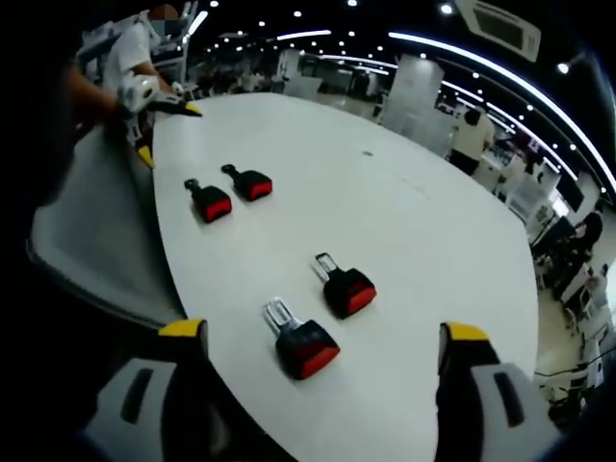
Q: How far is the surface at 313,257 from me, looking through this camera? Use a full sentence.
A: The range from the camera to the surface at 313,257 is 27.5 centimetres.
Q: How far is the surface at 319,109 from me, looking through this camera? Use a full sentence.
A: The range from the camera to the surface at 319,109 is 115.0 centimetres.
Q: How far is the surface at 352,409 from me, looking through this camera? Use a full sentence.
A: The range from the camera to the surface at 352,409 is 14.3 centimetres.
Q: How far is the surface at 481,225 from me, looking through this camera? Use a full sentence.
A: The range from the camera to the surface at 481,225 is 45.5 centimetres.
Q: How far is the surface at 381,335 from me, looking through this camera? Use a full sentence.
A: The range from the camera to the surface at 381,335 is 20.8 centimetres.
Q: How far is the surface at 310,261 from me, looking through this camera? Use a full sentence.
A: The range from the camera to the surface at 310,261 is 26.9 centimetres.
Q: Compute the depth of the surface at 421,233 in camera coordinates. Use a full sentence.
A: The photo places the surface at 421,233 at a depth of 36.0 centimetres.
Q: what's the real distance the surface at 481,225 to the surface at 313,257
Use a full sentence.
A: The Euclidean distance from the surface at 481,225 to the surface at 313,257 measures 53.2 centimetres.
